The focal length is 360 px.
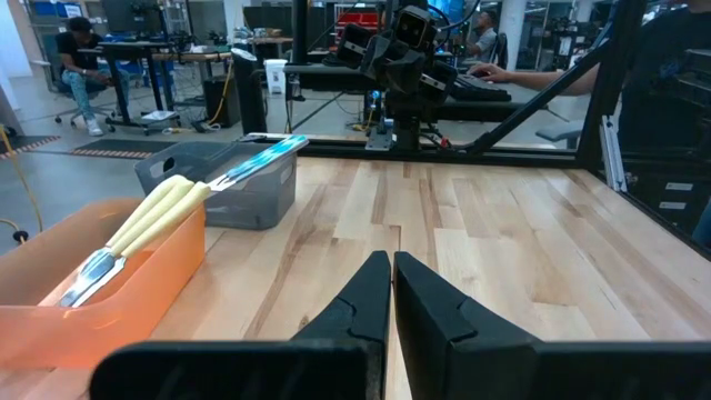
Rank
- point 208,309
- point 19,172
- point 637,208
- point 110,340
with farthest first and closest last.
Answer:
point 19,172
point 637,208
point 208,309
point 110,340

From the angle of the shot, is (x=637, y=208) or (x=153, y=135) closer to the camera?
(x=637, y=208)

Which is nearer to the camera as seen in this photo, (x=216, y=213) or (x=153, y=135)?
(x=216, y=213)

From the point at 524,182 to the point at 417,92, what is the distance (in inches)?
10.50

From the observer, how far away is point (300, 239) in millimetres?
462

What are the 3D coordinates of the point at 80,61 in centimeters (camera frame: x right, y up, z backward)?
(-320.5, 163.5, -410.1)

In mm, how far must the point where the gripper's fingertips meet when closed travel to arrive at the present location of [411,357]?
32

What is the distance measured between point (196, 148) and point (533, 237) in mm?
525

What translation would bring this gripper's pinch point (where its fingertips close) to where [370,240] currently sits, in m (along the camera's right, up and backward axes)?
(0.005, -0.028, -0.351)

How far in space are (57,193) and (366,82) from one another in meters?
2.915

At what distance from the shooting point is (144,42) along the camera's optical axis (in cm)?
417.4

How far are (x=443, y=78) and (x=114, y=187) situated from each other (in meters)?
3.162

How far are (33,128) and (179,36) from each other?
211.4cm

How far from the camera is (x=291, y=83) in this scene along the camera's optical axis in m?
1.175

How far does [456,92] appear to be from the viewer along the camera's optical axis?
1.092 m

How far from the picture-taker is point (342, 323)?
6.3 centimetres

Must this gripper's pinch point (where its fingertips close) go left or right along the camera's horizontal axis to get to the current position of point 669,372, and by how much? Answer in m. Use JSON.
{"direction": "right", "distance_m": 0.021}

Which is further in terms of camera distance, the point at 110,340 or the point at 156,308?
the point at 156,308

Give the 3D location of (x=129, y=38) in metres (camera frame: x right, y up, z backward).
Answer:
(-2.719, 1.960, -4.224)

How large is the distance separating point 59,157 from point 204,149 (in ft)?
13.402

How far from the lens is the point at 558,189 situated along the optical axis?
0.617m

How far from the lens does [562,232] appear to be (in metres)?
0.482

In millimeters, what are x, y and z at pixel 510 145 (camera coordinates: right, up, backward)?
(339, 131, -802)

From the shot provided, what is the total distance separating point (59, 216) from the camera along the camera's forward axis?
2.445m

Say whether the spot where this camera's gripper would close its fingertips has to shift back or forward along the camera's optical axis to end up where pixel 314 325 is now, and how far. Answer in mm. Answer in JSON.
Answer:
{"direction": "back", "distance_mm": 46}

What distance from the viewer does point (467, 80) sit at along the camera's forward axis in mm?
1161

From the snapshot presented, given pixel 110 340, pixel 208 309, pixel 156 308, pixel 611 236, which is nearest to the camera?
pixel 110 340
